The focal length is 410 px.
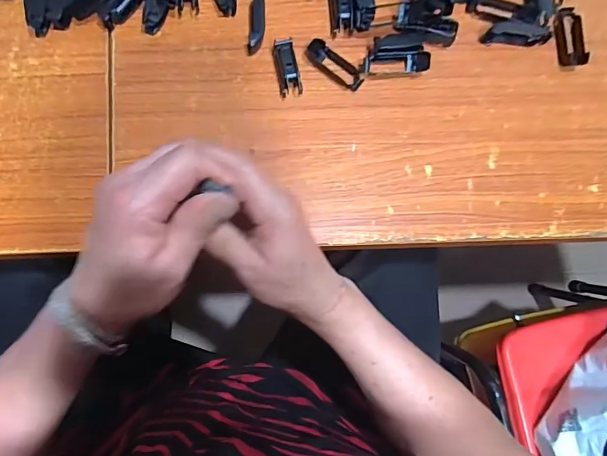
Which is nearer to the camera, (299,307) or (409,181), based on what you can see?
(299,307)

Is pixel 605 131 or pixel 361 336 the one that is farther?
pixel 605 131

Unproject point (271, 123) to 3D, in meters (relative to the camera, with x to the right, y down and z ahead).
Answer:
(-0.032, -0.090, 0.379)

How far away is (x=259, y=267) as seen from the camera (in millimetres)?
268

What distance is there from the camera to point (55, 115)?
1.154 ft

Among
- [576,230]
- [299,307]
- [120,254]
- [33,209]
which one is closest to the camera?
[120,254]

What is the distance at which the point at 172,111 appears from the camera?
0.368 meters

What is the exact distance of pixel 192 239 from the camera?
0.752ft

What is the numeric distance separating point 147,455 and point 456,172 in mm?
337

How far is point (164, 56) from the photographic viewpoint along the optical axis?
37.7 cm

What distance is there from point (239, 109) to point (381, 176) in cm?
13.9

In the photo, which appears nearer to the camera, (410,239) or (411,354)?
(411,354)

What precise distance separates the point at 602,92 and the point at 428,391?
31.5 cm

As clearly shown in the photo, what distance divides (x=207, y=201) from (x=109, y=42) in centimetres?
23.9

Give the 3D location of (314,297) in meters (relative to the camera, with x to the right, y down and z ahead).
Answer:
(0.006, 0.049, 0.285)

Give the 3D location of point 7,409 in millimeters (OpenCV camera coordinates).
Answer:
(-186, 113, 223)

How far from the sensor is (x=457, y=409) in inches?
12.15

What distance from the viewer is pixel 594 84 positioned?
427 millimetres

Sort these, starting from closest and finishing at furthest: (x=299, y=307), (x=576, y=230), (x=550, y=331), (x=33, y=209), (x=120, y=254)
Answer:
(x=120, y=254) → (x=299, y=307) → (x=33, y=209) → (x=576, y=230) → (x=550, y=331)

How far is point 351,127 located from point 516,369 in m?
0.388

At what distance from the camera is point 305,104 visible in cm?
38.7

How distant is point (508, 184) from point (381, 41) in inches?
6.59

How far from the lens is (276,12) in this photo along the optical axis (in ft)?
1.310
